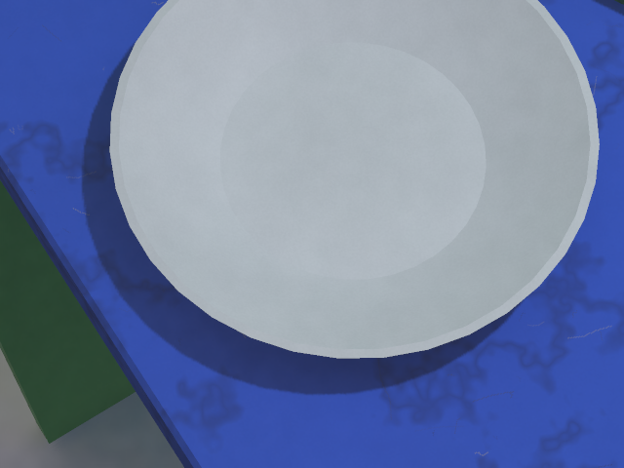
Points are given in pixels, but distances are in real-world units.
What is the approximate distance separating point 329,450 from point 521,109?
5.35 inches

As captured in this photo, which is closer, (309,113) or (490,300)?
(490,300)

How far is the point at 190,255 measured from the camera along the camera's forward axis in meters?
0.543

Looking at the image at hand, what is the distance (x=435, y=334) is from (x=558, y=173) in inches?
2.91

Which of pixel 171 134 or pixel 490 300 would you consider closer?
pixel 490 300

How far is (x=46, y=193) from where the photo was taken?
57.2 centimetres

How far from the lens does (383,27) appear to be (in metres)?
0.592

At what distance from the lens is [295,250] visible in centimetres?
55.9

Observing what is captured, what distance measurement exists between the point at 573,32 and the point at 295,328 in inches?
6.21

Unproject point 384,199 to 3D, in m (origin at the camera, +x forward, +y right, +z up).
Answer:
(0.567, 0.025, 0.012)

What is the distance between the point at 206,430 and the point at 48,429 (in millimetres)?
791

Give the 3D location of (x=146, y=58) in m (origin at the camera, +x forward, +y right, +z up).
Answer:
(0.568, -0.056, 0.060)

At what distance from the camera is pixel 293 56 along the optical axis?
1.936ft

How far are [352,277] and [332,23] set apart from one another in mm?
97

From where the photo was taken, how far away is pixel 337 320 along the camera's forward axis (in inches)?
21.14

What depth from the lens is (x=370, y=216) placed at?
56.4cm

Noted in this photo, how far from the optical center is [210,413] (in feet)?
1.770

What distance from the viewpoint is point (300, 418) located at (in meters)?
0.539

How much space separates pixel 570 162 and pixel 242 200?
0.111 m

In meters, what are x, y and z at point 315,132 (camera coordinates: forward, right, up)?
(0.578, 0.001, 0.035)
